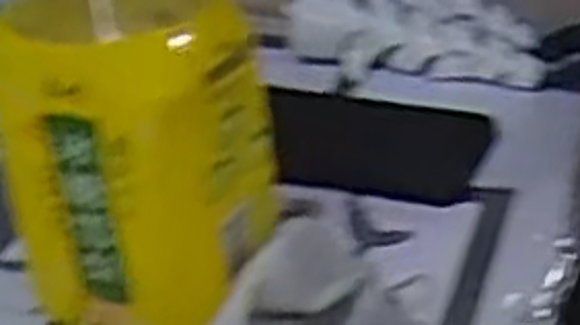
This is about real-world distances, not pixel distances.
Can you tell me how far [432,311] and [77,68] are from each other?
185 mm

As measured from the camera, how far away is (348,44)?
2.382 feet

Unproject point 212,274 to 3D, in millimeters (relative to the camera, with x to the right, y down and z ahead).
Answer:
(-30, 44, 500)

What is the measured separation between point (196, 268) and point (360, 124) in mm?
206

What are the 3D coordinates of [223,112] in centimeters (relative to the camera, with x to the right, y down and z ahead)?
(-2.5, -1.9, 48.8)

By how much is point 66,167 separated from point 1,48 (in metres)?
0.051

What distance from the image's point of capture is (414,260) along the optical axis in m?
0.573

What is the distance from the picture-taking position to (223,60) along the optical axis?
1.560 feet

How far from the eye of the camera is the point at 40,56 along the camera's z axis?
0.464 m

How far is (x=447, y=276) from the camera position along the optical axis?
55.8 cm

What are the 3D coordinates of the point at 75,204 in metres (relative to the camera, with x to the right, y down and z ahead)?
(-0.082, 0.016, 0.490)

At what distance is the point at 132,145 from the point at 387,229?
175 millimetres

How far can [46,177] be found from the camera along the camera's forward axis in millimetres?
490

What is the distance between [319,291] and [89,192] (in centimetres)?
9.6

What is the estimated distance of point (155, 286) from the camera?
0.501m

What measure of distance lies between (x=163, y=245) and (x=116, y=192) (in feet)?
0.095

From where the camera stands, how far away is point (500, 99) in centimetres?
68.9

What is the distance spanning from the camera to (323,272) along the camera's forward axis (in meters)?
0.499
